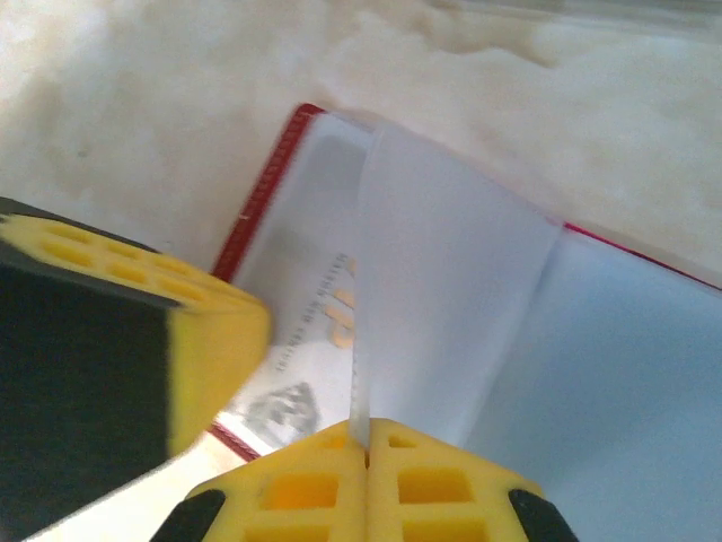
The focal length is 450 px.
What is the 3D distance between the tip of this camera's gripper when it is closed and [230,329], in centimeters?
4.0

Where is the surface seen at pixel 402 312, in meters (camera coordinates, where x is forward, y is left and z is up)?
(0.126, -0.012, -0.010)

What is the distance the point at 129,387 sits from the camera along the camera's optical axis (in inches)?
3.36

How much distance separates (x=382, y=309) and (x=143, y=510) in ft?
0.344

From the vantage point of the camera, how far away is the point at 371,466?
0.070 m

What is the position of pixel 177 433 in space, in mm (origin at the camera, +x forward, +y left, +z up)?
(95, 39, -34)

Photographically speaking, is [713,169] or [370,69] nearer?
[713,169]

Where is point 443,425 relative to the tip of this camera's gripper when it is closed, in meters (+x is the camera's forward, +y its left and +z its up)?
(0.027, -0.022, -0.005)

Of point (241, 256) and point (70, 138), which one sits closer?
point (241, 256)

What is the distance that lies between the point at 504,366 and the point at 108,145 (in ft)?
0.532

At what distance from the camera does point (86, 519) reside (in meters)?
0.151

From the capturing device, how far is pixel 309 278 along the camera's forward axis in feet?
0.450

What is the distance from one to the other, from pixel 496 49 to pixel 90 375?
0.131m

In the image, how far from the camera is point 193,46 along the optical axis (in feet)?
0.531

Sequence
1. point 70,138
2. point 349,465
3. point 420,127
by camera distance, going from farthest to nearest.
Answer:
1. point 70,138
2. point 420,127
3. point 349,465

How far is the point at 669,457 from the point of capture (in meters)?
0.103

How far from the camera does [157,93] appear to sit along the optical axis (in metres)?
0.165

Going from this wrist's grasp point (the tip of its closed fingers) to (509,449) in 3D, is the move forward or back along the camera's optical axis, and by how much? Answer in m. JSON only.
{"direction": "forward", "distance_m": 0.021}

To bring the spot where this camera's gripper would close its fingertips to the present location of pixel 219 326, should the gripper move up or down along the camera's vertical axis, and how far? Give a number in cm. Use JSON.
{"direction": "up", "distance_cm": 2.4}

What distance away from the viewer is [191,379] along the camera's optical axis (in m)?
0.094

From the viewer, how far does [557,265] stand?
0.116 metres

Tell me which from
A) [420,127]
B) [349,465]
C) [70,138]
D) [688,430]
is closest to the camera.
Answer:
[349,465]

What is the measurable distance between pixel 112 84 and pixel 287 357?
0.130 m

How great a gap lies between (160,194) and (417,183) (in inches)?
3.67

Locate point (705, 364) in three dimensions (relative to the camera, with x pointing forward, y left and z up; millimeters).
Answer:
(104, -81, -21)

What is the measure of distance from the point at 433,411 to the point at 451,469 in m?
0.051

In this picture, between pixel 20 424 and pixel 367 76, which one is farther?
pixel 367 76
